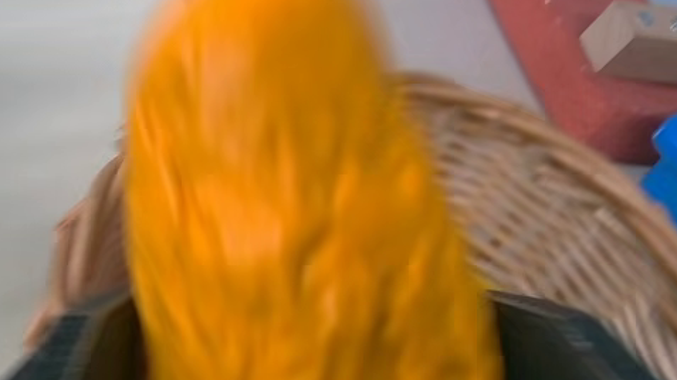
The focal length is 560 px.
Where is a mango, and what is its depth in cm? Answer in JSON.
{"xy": [301, 270], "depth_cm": 7.4}
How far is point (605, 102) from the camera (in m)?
0.340
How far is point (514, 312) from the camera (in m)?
0.085
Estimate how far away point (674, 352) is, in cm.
17.4
